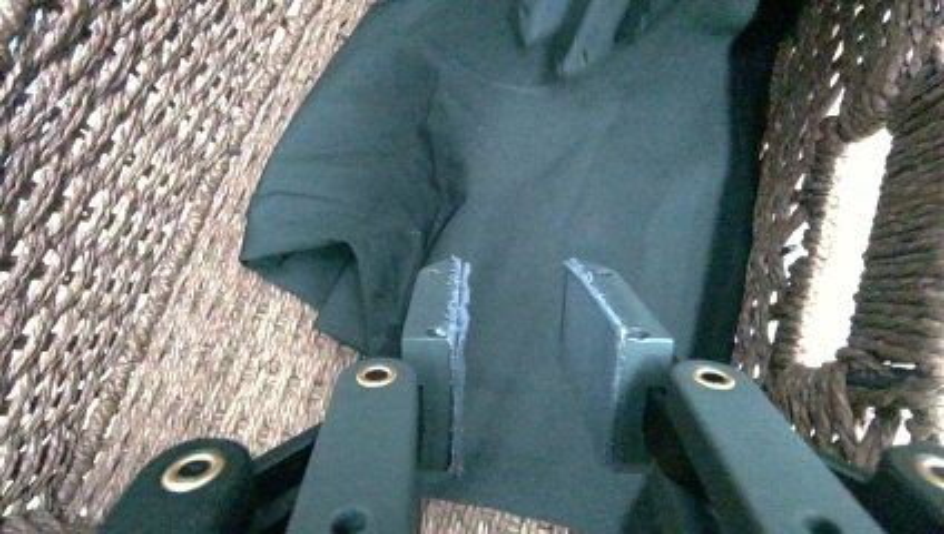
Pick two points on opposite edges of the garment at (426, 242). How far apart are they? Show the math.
Actual span ≈ 20.6 cm
Endpoints: (249, 225), (743, 273)
Span in the image = √((743 − 249)² + (273 − 225)²) = 496 px
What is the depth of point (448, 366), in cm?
7.6
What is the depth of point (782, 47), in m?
0.23
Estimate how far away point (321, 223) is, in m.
0.20
